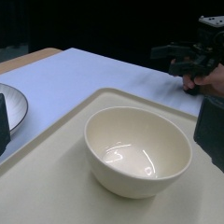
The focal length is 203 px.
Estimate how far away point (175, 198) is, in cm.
23.9
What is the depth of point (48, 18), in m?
1.233
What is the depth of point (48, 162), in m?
0.269
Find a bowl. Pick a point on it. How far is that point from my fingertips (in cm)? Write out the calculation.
Where the fingertips would meet: pixel (96, 103), depth: about 10.8 cm
Bowl: pixel (137, 149), depth: about 28.8 cm
Ahead = object depth - fingertip depth = 28.8 - 10.8 = 18.0 cm
Right of the fingertips: about 6.6 cm
Down from the fingertips: about 5.8 cm
Distance = sqrt(ahead^2 + right^2 + down^2) = sqrt(18.0^2 + 6.6^2 + 5.8^2) = 20.0 cm
